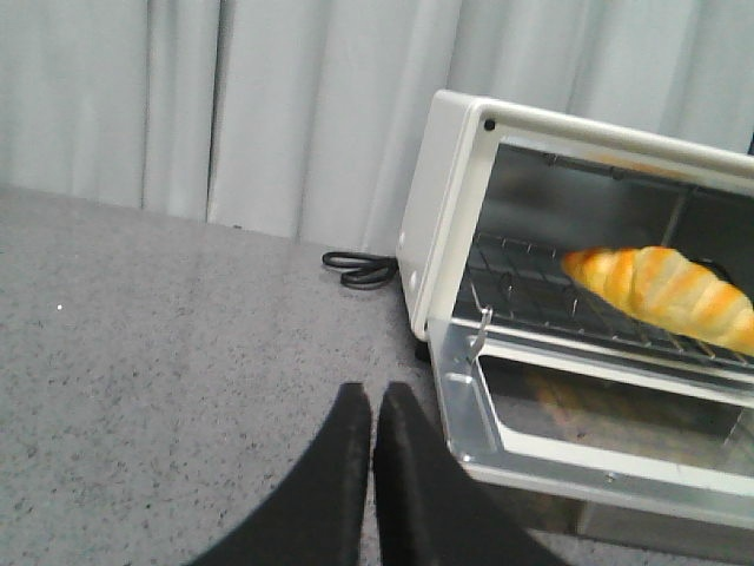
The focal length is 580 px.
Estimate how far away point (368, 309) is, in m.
0.53
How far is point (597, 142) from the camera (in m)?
0.39
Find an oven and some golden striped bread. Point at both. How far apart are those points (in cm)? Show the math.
Oven: pixel (571, 400), depth ~ 44.2 cm
Golden striped bread: pixel (650, 283), depth ~ 40.5 cm
Gap in the image plane ~ 9.9 cm
Depth gap = 44.2 - 40.5 = 3.7 cm
Distance = sqrt(gap in the image plane**2 + depth gap**2) = sqrt(9.9**2 + 3.7**2) = 10.6 cm
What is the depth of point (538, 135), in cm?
38.8
